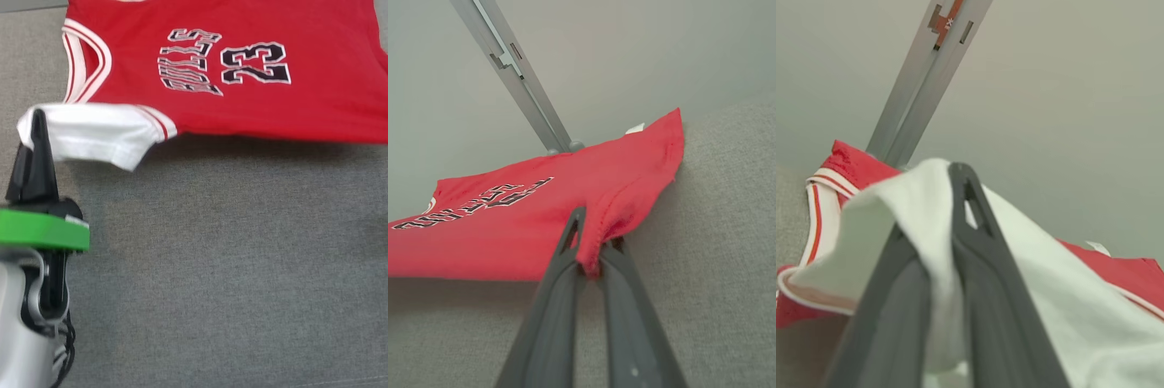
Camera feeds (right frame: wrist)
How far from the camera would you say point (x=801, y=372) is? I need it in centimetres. It's about 20.2 centimetres away.
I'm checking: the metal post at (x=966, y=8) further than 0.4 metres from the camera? Yes
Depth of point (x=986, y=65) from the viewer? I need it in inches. About 24.4 inches.
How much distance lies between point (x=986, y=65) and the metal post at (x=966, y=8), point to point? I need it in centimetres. About 9.1 centimetres, straight-line.
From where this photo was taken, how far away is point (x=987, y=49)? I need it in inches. It's 23.9 inches away.
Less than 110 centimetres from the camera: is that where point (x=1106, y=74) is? Yes
